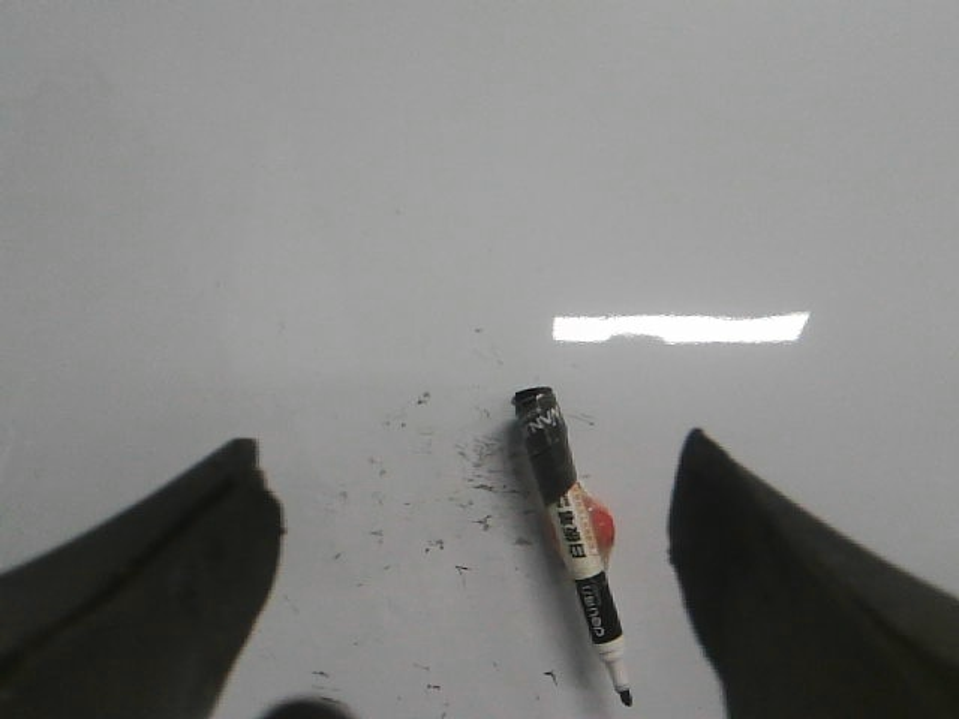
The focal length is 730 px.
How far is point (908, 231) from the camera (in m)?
0.347
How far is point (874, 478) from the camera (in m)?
0.343
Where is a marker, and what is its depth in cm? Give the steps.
Position in the image: (567, 502)
Endpoints: (534, 388), (622, 653)
Size in the image = √((622 − 534)² + (653 − 388)²) = 279 px
Real size ≈ 12.0 cm
Distance = focal length × real size ÷ size in the image = 730 × 12.0 ÷ 279 = 31.4 cm
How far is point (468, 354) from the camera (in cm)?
35.1
